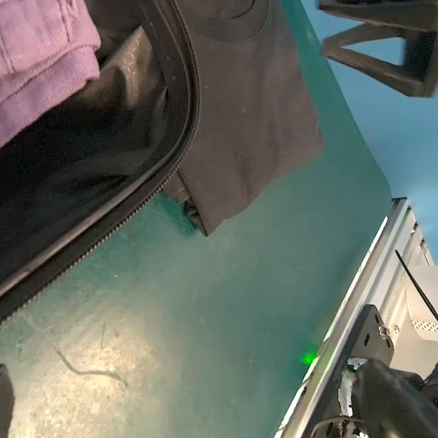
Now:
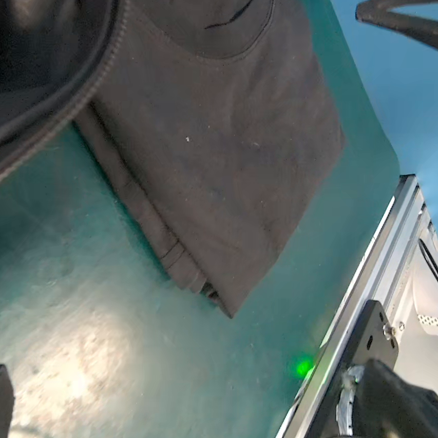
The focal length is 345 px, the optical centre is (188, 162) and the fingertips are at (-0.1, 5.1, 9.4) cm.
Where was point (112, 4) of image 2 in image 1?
[190, 102]
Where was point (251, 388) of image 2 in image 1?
[267, 367]
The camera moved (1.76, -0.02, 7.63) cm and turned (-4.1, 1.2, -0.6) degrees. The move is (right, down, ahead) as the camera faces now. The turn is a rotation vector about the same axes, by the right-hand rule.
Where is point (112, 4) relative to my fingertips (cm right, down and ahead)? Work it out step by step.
Match in image 1: (190, 102)
Lens distortion: small
With the camera's turn undone = (190, 102) rotated by (4.1, -1.2, 0.6) degrees = (184, 76)
Shift in x = 184 − 112 = 72 px
Pixels from centre = 184 − 188 = -4 px
Depth = (focal length × move right − pixels from centre × move ahead) / shift = (345 × 1.76 − (-4) × 7.63) / 72 = (607.2 − (-30.52)) / 72 = 637.72 / 72 = 8.9 cm
Right of the camera ≈ -2.0 cm
Down from the camera ≈ -3.8 cm
Offset = (right, down, depth) − fingertips = (-2.0, -3.8, 8.9) − (-0.1, 5.1, 9.4) = (-1.9, -8.9, -0.5) cm
Between the fingers? no
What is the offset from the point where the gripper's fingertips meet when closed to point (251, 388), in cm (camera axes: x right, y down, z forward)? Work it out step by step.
Match in image 1: (267, 367)
Lens distortion: small
With the camera's turn undone = (267, 367) rotated by (4.1, -1.2, 0.6) degrees = (255, 335)
Shift in y = 335 − 388 = -53 px
Pixels from centre = 335 − 162 = 173 px
Depth = (focal length × move down − pixels from centre × move ahead) / shift = (345 × (-0.02) − 173 × 7.63) / (-53) = (-6.9 − 1319.99) / (-53) = -1326.89 / (-53) = 25.0 cm
Right of the camera ≈ 4.6 cm
Down from the camera ≈ 15.3 cm
Offset = (right, down, depth) − fingertips = (4.6, 15.3, 25.0) − (-0.1, 5.1, 9.4) = (4.7, 10.2, 15.6) cm
Between the fingers? no
